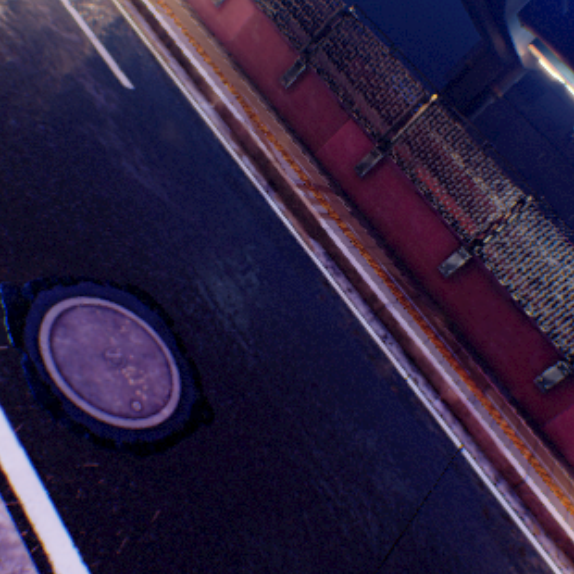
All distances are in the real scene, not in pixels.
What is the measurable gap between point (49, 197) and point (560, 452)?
813 centimetres

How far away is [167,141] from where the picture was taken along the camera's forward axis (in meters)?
7.11

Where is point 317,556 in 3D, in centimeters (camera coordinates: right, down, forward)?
(23, 182, 421)

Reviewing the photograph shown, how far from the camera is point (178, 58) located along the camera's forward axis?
373 inches

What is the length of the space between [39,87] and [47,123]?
0.59 metres

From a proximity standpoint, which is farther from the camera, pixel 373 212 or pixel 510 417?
pixel 373 212

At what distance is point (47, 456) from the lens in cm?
328

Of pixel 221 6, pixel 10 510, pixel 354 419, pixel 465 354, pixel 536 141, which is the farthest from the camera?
pixel 536 141

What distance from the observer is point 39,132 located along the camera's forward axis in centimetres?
528

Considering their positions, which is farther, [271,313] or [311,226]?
[311,226]

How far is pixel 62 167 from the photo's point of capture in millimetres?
5155

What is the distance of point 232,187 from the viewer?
299 inches

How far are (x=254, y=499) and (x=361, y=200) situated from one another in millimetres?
7072

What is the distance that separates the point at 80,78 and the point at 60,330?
381 cm

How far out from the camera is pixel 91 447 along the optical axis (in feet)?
11.5

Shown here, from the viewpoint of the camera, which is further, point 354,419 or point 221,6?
point 221,6

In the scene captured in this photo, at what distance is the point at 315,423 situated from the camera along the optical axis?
5.30m

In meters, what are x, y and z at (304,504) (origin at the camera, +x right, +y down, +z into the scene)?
(0.15, 1.56, 4.47)

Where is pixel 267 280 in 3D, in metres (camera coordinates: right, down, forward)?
(-0.19, -0.10, 6.51)

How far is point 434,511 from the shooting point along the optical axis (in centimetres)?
573

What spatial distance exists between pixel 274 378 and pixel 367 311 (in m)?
2.97

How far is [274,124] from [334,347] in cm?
528

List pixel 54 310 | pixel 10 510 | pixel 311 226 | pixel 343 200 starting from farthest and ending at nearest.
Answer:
pixel 343 200, pixel 311 226, pixel 54 310, pixel 10 510
